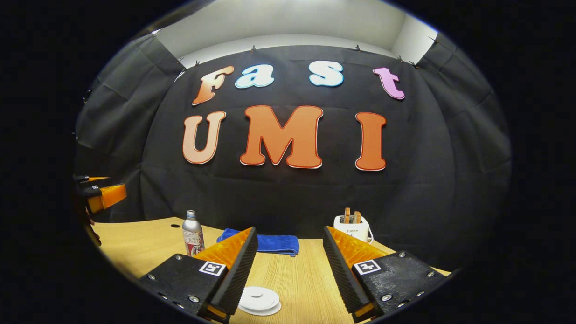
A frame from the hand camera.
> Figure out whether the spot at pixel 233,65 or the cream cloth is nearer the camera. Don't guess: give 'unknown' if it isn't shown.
unknown
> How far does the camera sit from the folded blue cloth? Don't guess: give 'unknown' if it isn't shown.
20.8 inches
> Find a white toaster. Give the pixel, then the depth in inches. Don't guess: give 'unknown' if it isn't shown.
352,228, 15.0 inches
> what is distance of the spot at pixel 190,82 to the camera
32.4 inches
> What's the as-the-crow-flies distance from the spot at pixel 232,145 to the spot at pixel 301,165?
13.5 inches
